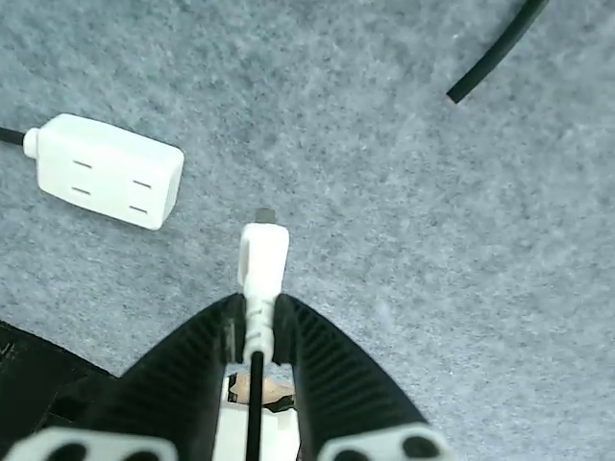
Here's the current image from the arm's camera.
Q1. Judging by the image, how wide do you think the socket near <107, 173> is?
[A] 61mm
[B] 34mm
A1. [B]

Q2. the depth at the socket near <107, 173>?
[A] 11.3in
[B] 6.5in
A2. [B]

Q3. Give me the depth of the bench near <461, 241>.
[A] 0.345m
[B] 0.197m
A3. [B]

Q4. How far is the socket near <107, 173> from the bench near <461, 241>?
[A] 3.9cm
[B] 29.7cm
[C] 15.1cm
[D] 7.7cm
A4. [C]

